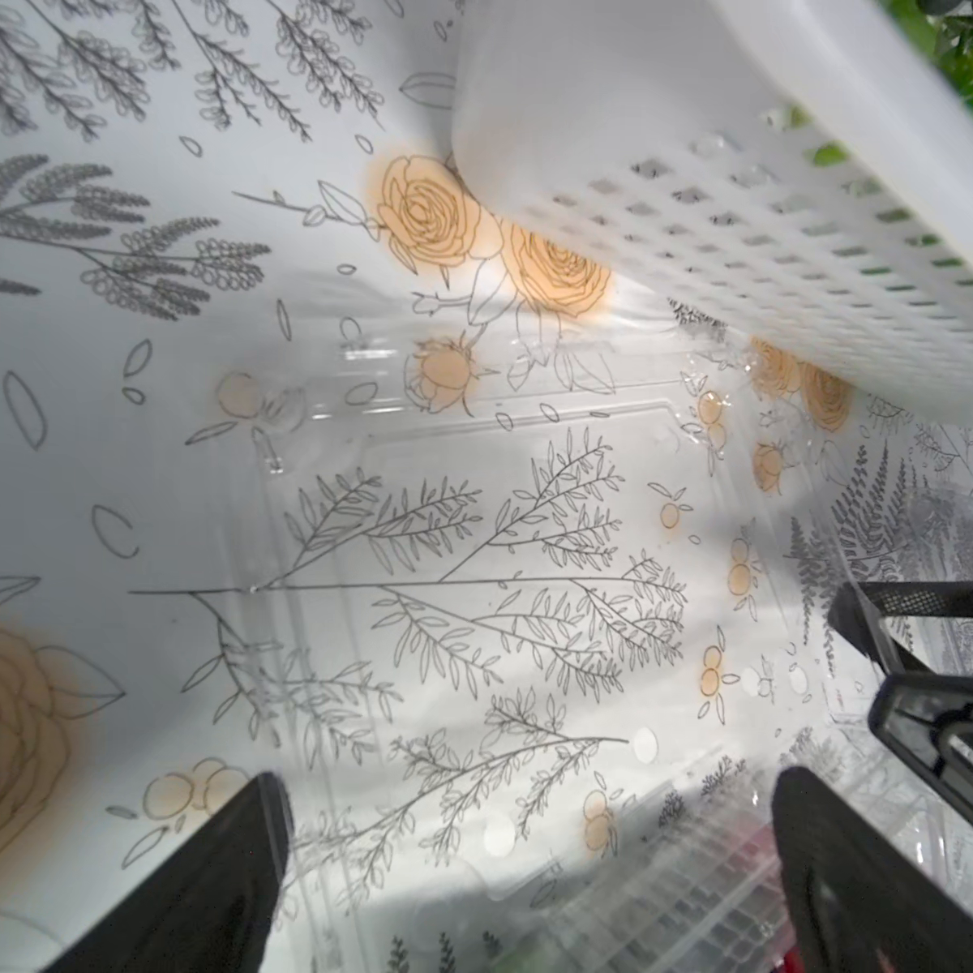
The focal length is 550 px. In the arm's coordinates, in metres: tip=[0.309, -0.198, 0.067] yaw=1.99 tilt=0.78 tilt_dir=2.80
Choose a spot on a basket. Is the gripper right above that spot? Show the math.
Basket: at (897, 261)
Where the gripper would land: (412, 713)
Offset right in the image ≈ 0.063 m
Offset up in the image ≈ 0.090 m
Image right, in the arm's axes = (cos(yaw), sin(yaw)) = (cos(1.99), sin(1.99)) = (-0.407, 0.913)
Image up, in the arm's axes = (-sin(yaw), cos(yaw)) = (-0.913, -0.407)
Move = offset right · image right + offset up · image up = 0.063 · (-0.407, 0.913) + 0.090 · (-0.913, -0.407) = (-0.108, 0.021) m
Goal = tip + move = (0.309, -0.198) + (-0.108, 0.021) = (0.201, -0.177) m
Length of the move = √((-0.108)² + 0.021²) = 0.110 m
Lined up (within 0.02 m)? 0.110 ≥ 0.02, so no
